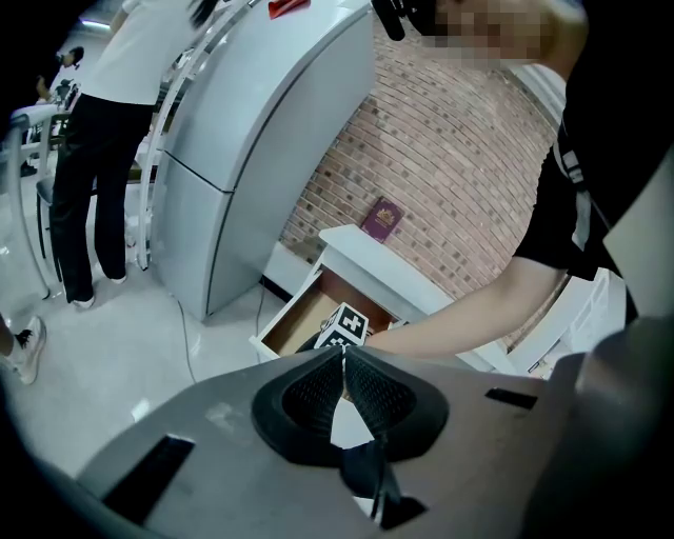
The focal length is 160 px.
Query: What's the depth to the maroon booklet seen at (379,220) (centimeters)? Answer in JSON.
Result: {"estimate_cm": 83.9}
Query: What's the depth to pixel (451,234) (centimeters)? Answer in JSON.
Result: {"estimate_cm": 82.2}
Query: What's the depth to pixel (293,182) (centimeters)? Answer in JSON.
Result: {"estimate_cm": 69.2}
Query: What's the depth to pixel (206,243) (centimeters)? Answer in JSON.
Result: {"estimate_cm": 44.3}
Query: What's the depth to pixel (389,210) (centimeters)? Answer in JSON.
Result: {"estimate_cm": 81.2}
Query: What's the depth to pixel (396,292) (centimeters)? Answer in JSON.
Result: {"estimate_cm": 38.2}
